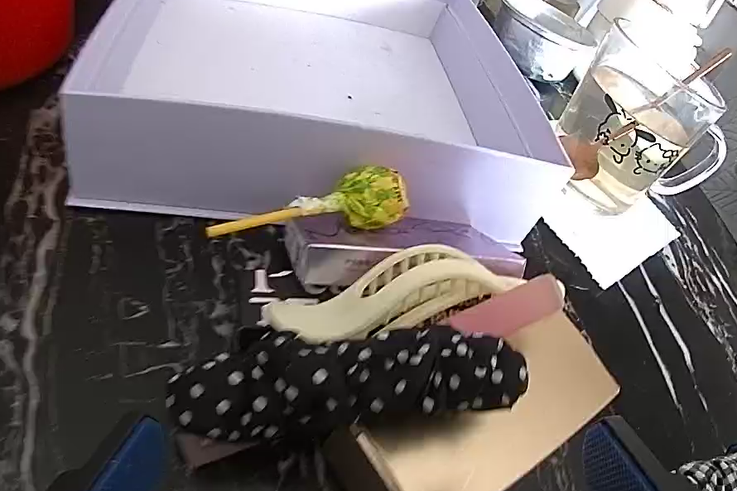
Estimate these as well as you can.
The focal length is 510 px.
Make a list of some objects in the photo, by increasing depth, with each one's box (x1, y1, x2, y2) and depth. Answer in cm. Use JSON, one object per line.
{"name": "black polka dot scrunchie", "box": [166, 326, 527, 441], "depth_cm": 12.8}
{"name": "small purple box", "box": [285, 214, 526, 292], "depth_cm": 17.3}
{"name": "yellow lollipop", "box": [206, 166, 408, 238], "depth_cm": 18.5}
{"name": "glass mug", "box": [559, 18, 726, 214], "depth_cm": 24.0}

